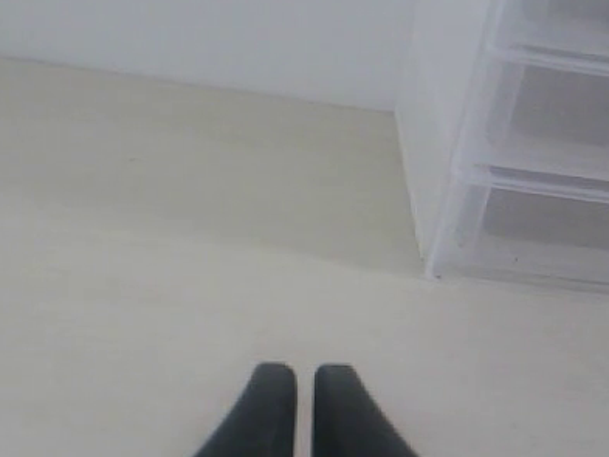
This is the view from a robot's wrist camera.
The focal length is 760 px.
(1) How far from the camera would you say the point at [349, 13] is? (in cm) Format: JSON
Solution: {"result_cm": 60.3}
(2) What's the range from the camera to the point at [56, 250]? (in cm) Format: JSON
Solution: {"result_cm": 44.6}
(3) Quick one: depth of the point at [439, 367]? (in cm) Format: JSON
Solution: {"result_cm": 40.6}
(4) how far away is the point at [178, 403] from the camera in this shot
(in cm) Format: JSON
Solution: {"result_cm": 36.0}
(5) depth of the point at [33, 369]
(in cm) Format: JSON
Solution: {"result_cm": 36.6}
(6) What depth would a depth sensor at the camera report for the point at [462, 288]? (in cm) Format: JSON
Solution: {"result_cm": 47.0}
